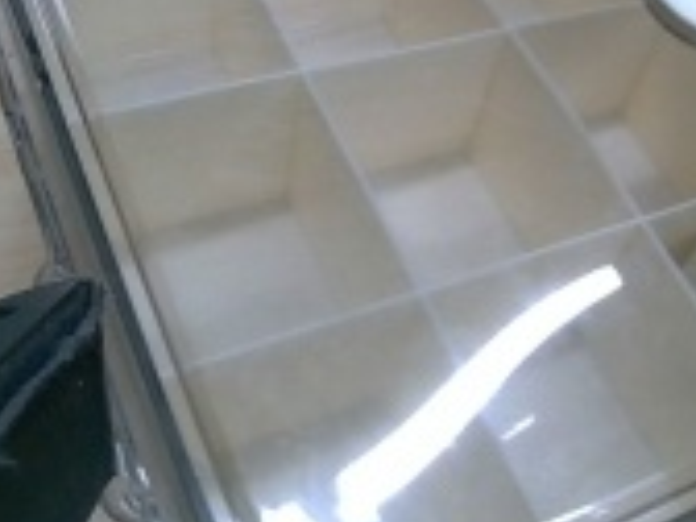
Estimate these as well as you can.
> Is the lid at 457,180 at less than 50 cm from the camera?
yes
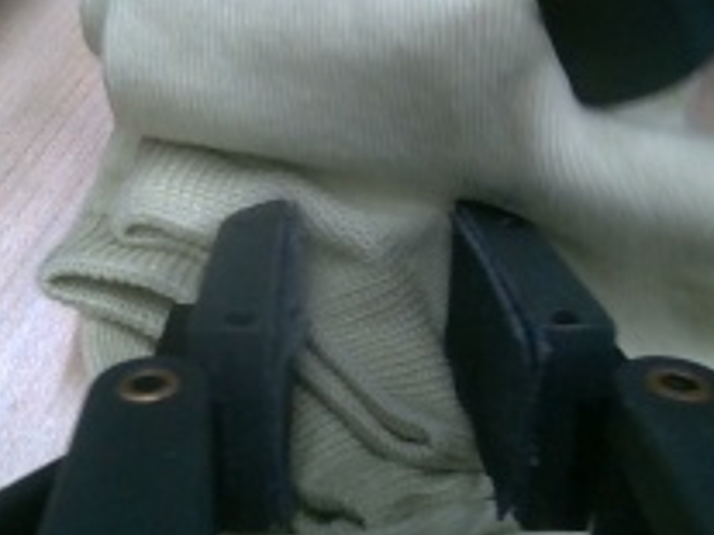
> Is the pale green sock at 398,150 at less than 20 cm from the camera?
yes
